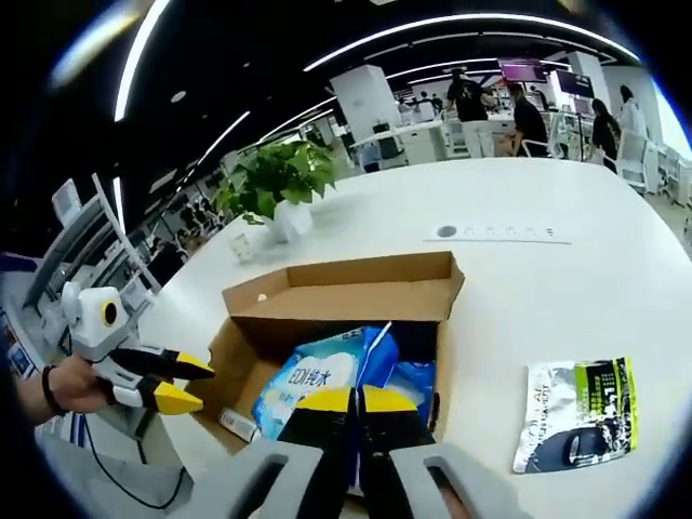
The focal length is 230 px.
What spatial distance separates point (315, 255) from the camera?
53.9 cm

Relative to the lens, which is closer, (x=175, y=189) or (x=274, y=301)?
(x=274, y=301)

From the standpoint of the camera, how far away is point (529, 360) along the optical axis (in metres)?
0.18

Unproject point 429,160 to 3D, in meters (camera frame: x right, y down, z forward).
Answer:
(0.986, -1.577, 2.637)

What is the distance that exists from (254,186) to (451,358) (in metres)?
0.56

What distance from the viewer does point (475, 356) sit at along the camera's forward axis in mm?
219

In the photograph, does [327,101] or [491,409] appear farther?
[327,101]

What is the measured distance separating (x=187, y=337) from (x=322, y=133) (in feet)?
19.68

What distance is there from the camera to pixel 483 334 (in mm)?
234

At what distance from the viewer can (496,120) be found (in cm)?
175.9

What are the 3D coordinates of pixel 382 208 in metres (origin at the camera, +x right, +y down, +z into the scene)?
(0.075, -0.199, 0.618)

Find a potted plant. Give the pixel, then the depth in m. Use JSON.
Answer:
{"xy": [276, 173], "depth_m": 0.522}

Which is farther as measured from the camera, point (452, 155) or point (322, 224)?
point (452, 155)

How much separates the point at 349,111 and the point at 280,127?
185.3 centimetres

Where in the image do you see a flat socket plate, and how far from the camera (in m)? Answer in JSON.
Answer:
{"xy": [492, 233], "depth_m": 0.364}

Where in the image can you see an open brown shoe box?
(358, 285)

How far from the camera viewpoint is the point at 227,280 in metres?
0.66

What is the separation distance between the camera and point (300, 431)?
63 mm

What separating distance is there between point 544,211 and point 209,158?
6661 mm

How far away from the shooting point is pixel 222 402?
253mm
